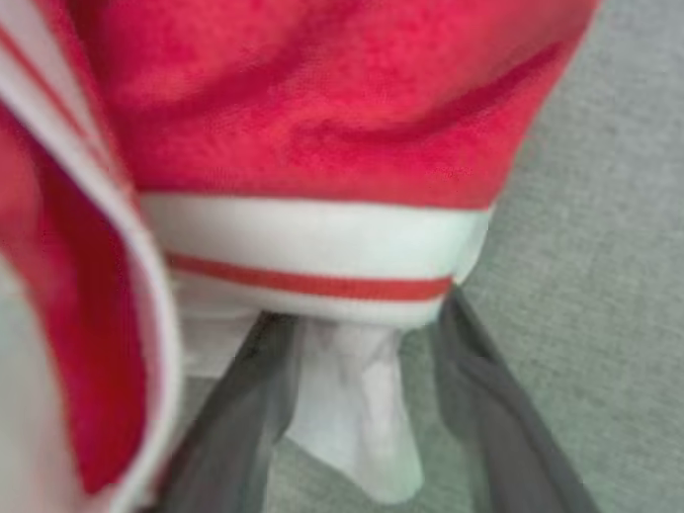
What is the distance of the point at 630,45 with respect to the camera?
14.1 cm

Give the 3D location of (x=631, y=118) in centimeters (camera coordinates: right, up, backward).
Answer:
(8.3, 4.0, -13.5)

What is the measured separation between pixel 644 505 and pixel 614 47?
0.407 feet

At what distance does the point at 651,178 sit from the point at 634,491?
83mm

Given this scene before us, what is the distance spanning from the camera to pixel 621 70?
13.9 cm

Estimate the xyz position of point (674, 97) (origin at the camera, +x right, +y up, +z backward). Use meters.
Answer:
(0.098, 0.047, -0.137)

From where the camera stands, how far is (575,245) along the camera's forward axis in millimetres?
123

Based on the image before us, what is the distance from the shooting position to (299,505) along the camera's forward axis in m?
0.100

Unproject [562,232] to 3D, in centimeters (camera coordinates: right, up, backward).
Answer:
(5.8, 0.6, -12.5)

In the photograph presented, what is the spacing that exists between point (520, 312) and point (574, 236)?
2.9 centimetres

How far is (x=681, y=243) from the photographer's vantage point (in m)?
0.123

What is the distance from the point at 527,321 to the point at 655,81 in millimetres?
87

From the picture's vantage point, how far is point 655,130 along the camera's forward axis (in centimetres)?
13.4

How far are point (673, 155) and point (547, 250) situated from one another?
50 millimetres

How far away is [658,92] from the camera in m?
0.137

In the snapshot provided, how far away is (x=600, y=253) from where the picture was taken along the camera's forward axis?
0.121m

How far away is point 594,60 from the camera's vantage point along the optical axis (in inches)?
5.48
